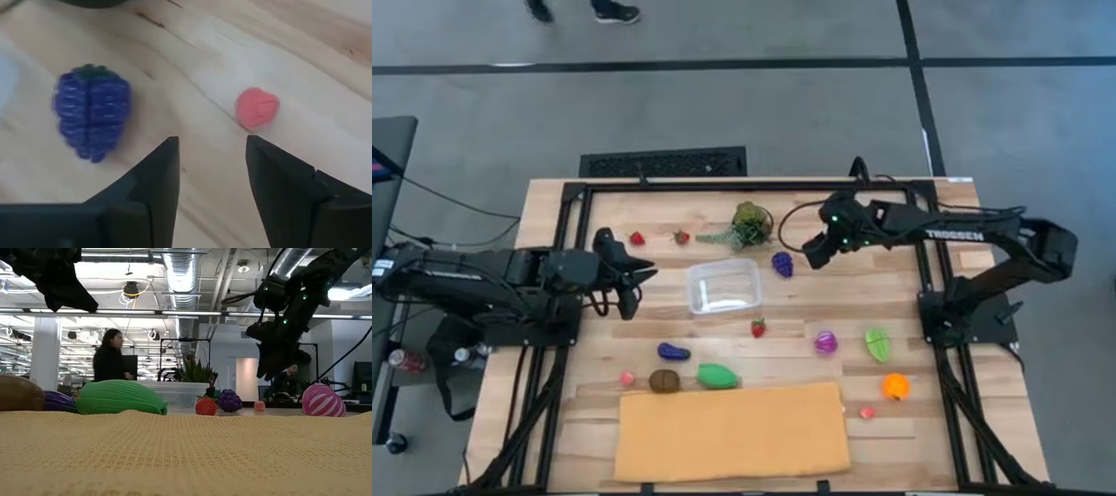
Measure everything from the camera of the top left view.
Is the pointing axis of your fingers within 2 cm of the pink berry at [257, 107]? no
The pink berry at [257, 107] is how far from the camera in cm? about 16.6 cm
